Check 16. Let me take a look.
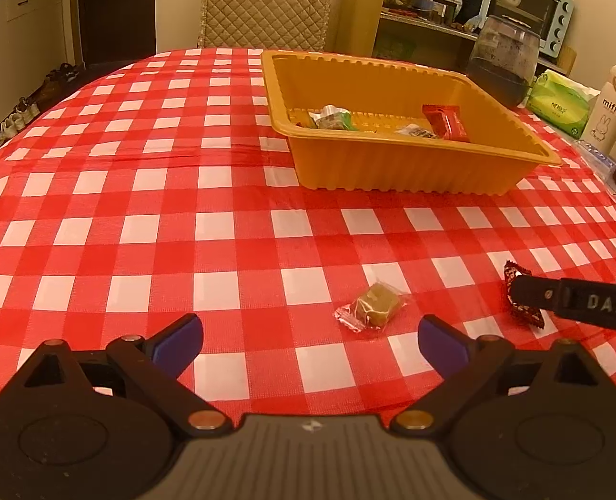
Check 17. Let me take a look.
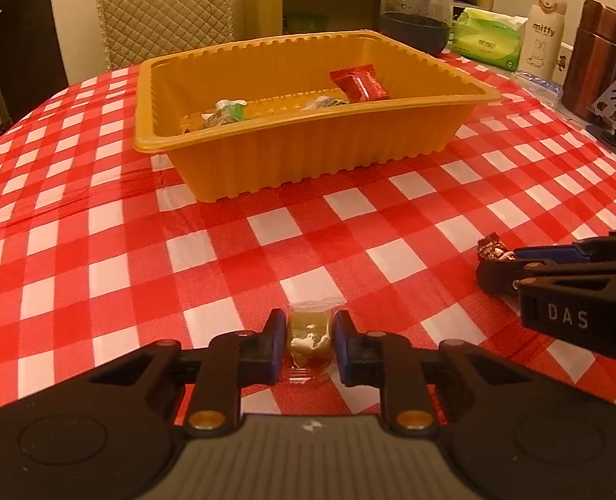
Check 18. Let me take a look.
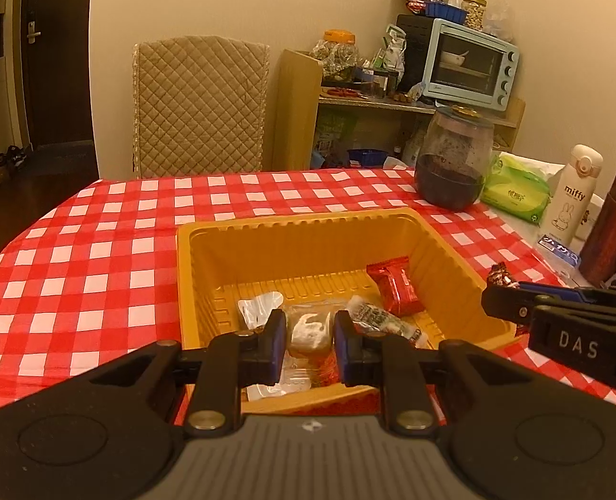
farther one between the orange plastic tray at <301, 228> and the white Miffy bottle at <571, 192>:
The white Miffy bottle
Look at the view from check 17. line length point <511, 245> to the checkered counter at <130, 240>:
25.5 cm
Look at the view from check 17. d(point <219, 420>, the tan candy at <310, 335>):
7.7 cm
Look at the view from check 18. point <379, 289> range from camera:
37.2 cm
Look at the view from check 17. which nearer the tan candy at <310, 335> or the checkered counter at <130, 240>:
The tan candy
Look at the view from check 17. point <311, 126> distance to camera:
20.6 cm
